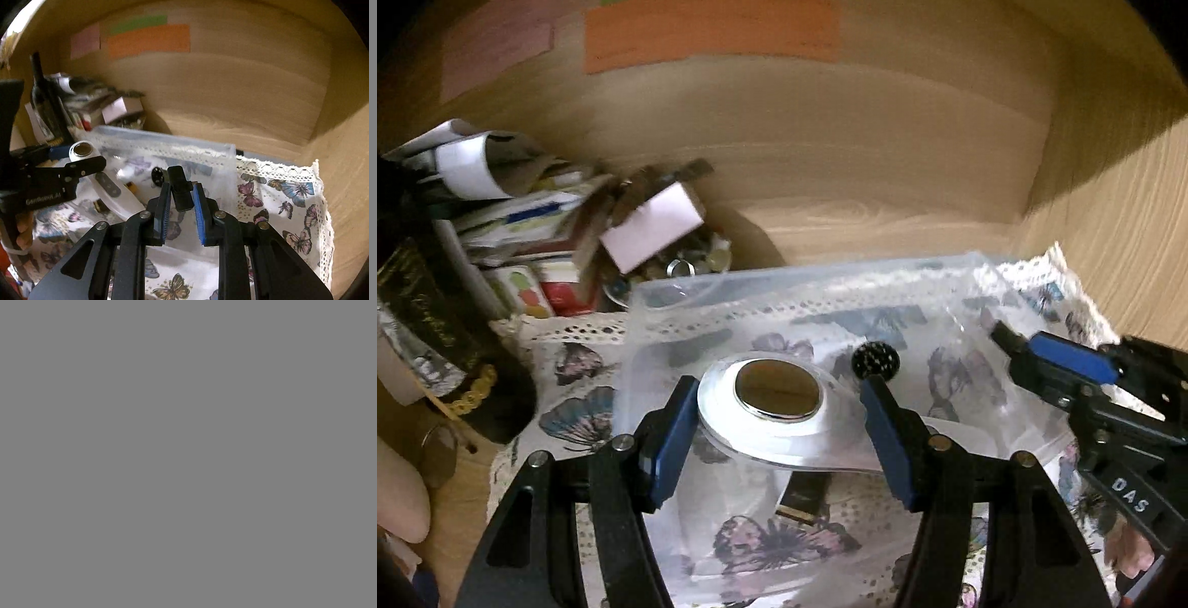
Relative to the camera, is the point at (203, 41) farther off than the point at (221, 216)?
Yes
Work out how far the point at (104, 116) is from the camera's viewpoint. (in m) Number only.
0.29
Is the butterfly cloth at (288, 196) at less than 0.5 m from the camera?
Yes
